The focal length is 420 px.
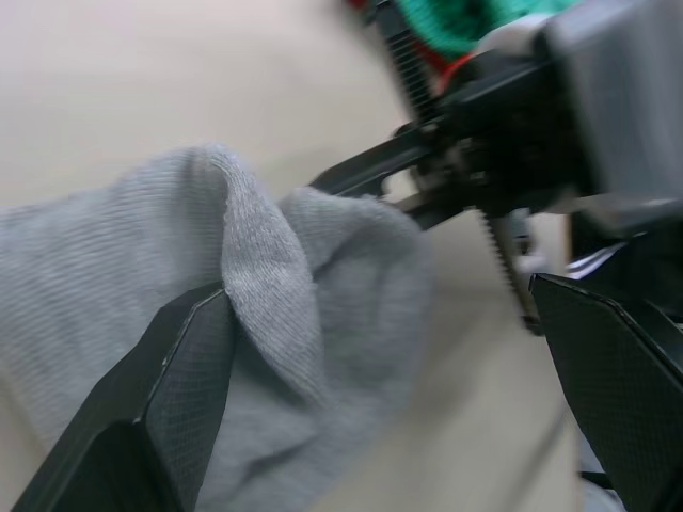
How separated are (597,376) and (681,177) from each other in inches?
1.61

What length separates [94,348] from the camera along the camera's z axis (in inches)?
3.20

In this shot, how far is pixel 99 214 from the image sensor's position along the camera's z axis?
0.292 feet

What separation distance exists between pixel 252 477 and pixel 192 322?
3.8cm

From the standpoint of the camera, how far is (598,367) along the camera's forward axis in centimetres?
7.3

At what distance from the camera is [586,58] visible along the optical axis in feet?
0.25

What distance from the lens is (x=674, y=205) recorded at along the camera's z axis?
81mm

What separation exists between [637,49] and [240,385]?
0.10 metres

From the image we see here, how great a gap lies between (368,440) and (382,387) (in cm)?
1.5

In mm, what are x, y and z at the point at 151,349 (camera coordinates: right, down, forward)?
(-29, 15, 64)

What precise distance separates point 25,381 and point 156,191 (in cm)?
4.5

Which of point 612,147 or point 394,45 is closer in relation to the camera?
point 612,147

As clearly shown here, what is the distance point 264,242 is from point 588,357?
0.07 m

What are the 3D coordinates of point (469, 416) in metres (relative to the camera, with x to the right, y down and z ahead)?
(0.045, 0.057, 0.147)

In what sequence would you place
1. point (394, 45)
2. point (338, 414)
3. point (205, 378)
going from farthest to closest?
point (394, 45) > point (338, 414) > point (205, 378)

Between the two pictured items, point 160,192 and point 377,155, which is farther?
point 377,155

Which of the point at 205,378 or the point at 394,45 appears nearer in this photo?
the point at 205,378

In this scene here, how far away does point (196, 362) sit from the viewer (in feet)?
0.23

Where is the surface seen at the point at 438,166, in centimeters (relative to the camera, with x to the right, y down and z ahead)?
(3.2, -2.9, 13.9)

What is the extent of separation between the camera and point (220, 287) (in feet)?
0.27

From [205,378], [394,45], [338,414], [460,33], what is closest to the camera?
[205,378]

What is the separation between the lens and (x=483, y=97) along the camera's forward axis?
0.09m

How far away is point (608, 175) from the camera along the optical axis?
0.271 ft
